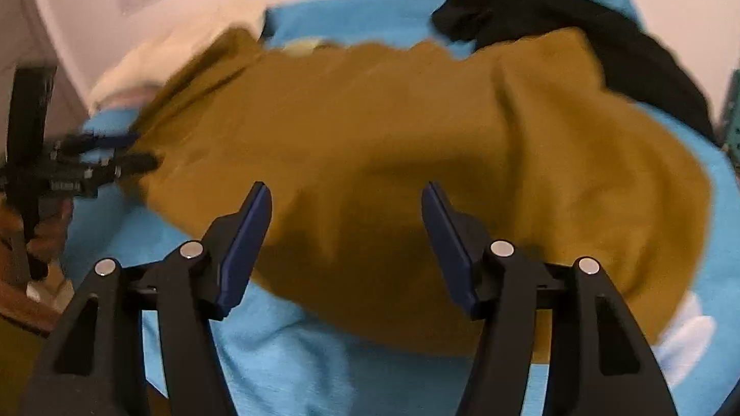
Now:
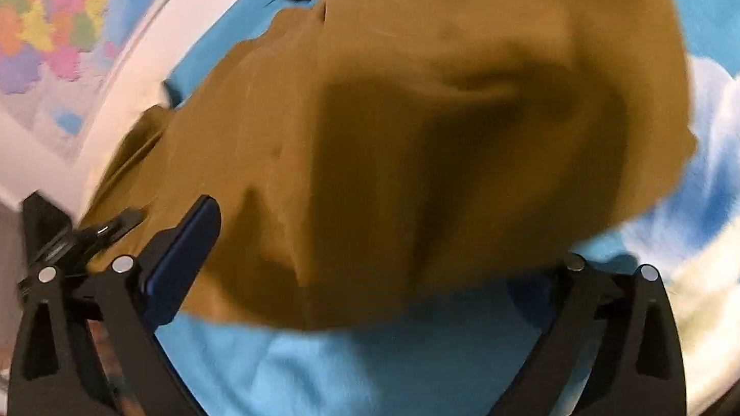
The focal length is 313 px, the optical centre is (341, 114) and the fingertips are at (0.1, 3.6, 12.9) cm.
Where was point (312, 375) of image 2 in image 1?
[331, 368]
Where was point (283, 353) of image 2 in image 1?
[310, 337]
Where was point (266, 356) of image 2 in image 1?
[289, 332]
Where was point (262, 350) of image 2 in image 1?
[285, 324]
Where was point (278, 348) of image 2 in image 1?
[305, 331]
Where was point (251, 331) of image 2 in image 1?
[279, 301]
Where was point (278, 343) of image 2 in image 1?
[307, 327]
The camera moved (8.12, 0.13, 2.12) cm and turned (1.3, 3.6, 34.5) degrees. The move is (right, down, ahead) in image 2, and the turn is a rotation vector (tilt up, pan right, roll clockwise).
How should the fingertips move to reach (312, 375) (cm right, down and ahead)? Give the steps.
Same point in image 1: (331, 368)
Lens distortion: too large to triangulate
Depth ≈ 11.0 cm
Right of the camera ≈ -1.4 cm
Down from the camera ≈ 12.5 cm
Offset = (right, down, depth) - fingertips = (-1.4, 12.5, 11.0) - (0.1, 3.6, 12.9) = (-1.5, 8.9, -1.9) cm
Between the fingers? no
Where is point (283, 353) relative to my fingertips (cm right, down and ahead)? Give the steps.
Same point in image 1: (310, 337)
Lens distortion: too large to triangulate
Depth ≈ 12.5 cm
Right of the camera ≈ -3.0 cm
Down from the camera ≈ 12.4 cm
Offset = (right, down, depth) - fingertips = (-3.0, 12.4, 12.5) - (0.1, 3.6, 12.9) = (-3.1, 8.8, -0.4) cm
Between the fingers? no
